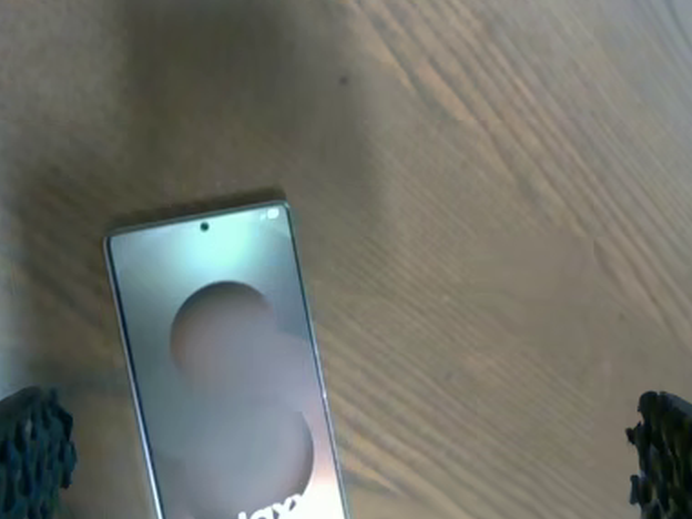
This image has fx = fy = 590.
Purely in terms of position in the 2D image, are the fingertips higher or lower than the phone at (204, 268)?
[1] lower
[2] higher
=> 1
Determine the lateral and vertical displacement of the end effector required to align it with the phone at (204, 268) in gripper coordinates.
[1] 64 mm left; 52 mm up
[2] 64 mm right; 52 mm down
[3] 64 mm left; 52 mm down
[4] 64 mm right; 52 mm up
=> 3
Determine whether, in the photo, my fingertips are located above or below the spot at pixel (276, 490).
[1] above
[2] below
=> 1
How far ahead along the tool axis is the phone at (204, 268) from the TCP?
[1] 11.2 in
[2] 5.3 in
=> 2
